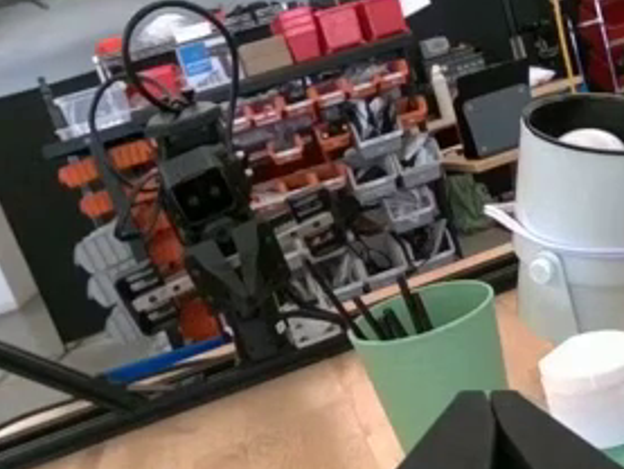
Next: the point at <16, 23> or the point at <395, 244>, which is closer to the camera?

Of the point at <16, 23> and the point at <395, 244>, nearest the camera position is the point at <395, 244>.

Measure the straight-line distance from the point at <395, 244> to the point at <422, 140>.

The direct distance between the point at <395, 244> and the point at <422, 140> works out to 34 cm.

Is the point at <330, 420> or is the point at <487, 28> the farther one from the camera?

Of the point at <330, 420> and the point at <487, 28>, the more distant from the viewpoint is the point at <487, 28>.

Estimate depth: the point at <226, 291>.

The point at <226, 291> is at a depth of 59 cm.

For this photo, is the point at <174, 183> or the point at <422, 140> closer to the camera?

Of the point at <174, 183> and the point at <422, 140>, nearest the camera position is the point at <174, 183>.

